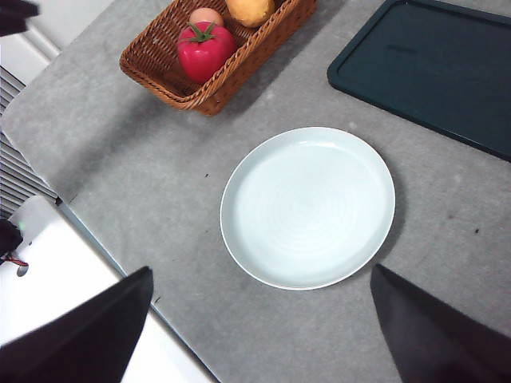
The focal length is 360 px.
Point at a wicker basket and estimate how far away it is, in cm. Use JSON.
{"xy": [239, 60], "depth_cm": 44.3}
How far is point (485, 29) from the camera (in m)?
0.41
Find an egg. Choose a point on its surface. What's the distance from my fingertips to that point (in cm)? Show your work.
Where the fingertips would meet: pixel (264, 276), depth ≈ 12.3 cm
Egg: pixel (206, 16), depth ≈ 52.7 cm
Forward = object depth - fingertip depth = 52.7 - 12.3 = 40.4 cm
Right of the fingertips ≈ -8.2 cm
Down from the fingertips ≈ -28.4 cm
Straight-line distance = sqrt(forward^2 + right^2 + down^2) = sqrt(40.4^2 + (-8.2)^2 + (-28.4)^2) = 50.1 cm
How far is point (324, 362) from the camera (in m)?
0.32
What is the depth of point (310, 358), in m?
0.33
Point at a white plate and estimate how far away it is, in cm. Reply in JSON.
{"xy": [307, 207], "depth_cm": 38.8}
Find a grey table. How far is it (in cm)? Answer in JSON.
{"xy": [143, 152], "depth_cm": 51.8}
